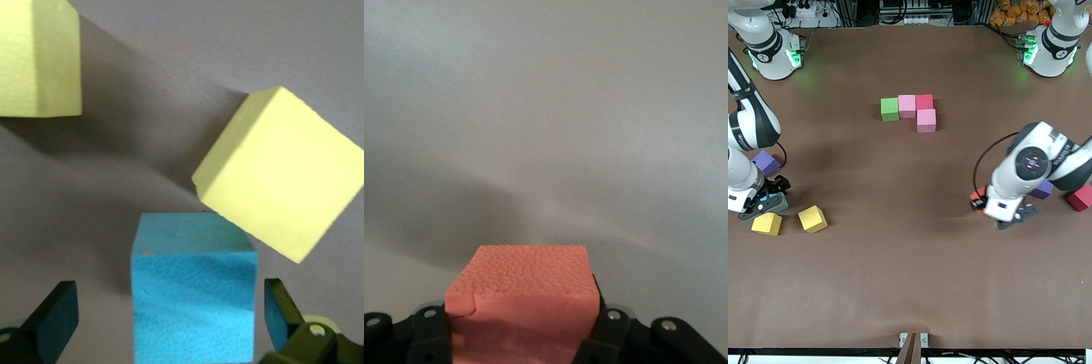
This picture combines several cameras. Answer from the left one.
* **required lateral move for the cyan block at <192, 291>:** right
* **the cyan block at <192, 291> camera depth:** 15 centimetres
